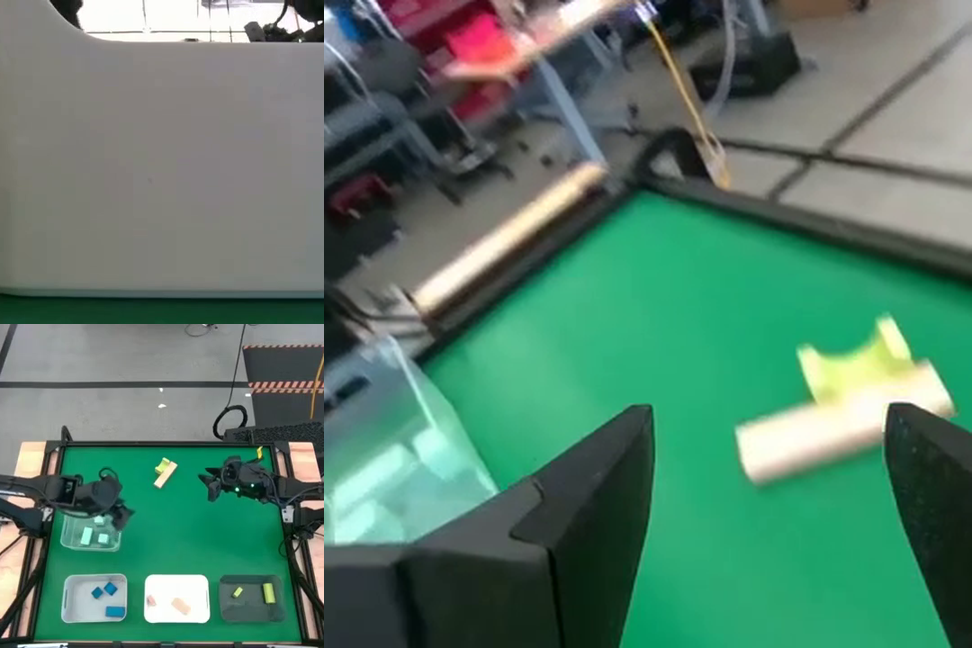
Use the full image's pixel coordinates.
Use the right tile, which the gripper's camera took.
To aim at the bar @ <841, 432>, where should the TCP go, across and up or down (inches)? Answer: In the plane perpendicular to the gripper's axis, the tool must move to align with the bar @ <841, 432> by 2.4 inches right and 4.5 inches down.
Operator question: is the block @ <865, 360> on the right of the gripper? Return a boolean. Answer: True
Along the approach vector, what's the offset from the TCP to the bar @ <841, 432> (inches)? Answer: Looking down the gripper's axis, the fingertips are behind the bar @ <841, 432> by 7.4 inches.
